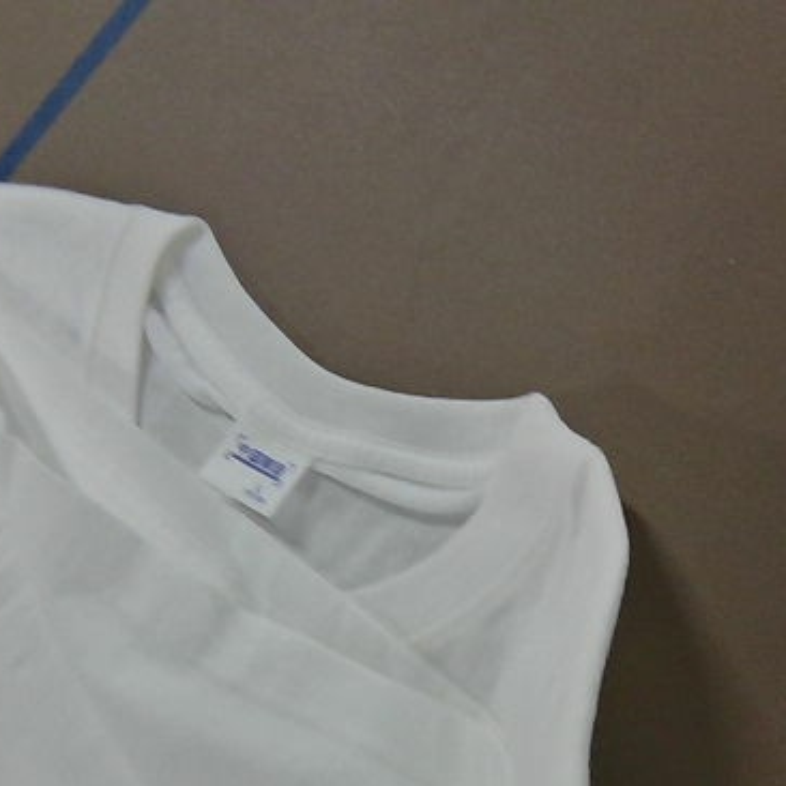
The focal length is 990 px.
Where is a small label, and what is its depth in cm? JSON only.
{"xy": [256, 473], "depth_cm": 31.2}
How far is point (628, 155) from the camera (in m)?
0.32
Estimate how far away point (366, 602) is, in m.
0.29
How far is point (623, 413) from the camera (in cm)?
30.9
